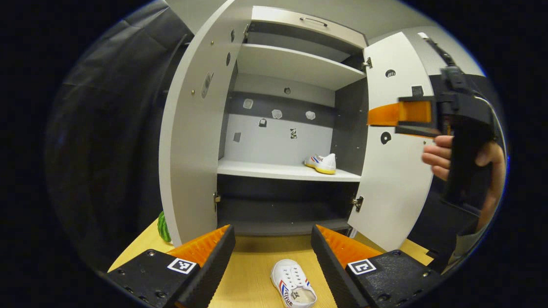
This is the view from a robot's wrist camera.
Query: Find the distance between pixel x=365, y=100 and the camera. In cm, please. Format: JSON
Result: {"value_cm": 47.0}
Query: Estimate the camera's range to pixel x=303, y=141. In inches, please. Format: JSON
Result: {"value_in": 27.5}
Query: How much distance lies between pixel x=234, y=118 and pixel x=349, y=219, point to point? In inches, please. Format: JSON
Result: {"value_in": 25.1}
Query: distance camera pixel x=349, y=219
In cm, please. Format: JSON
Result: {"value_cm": 45.8}
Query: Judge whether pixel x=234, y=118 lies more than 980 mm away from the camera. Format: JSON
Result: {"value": false}
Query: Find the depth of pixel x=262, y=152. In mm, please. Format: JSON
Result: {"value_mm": 681}
